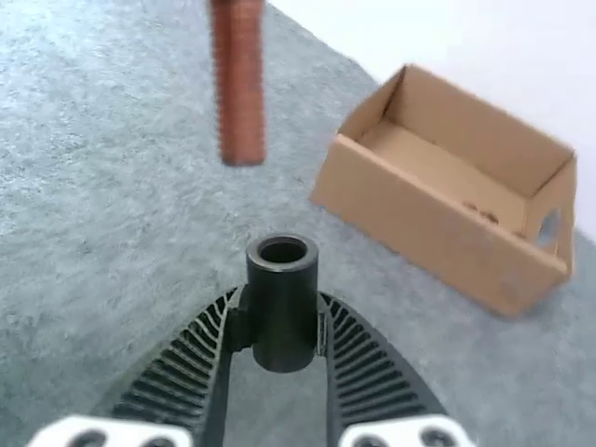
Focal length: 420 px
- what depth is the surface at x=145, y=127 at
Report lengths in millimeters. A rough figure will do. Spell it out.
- Three hundred fifty-five millimetres
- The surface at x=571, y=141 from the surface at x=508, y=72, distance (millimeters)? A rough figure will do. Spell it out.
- Ninety-five millimetres
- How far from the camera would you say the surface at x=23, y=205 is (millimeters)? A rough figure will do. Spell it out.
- Two hundred seventy-five millimetres
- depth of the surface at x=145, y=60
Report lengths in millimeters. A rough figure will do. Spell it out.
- Four hundred eighteen millimetres
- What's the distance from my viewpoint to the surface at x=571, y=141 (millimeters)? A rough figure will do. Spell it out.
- Four hundred twenty-seven millimetres
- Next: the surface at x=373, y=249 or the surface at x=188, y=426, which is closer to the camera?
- The surface at x=188, y=426
